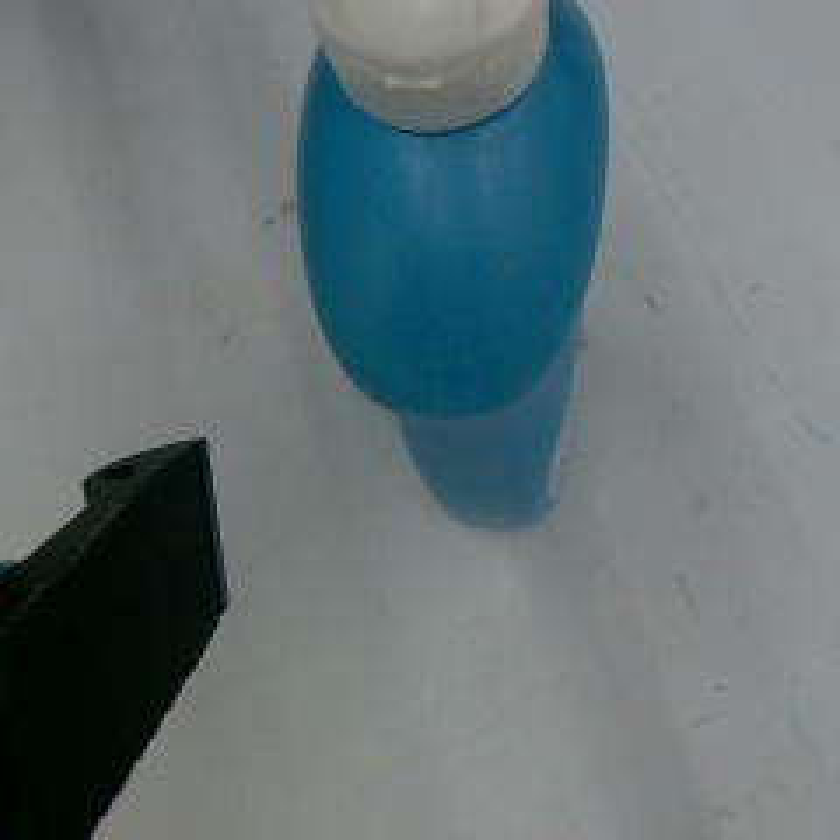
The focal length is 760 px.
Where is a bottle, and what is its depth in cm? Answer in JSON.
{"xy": [456, 246], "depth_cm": 11.5}
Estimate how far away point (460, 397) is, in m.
0.128
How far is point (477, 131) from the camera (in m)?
0.109
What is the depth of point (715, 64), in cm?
31.4
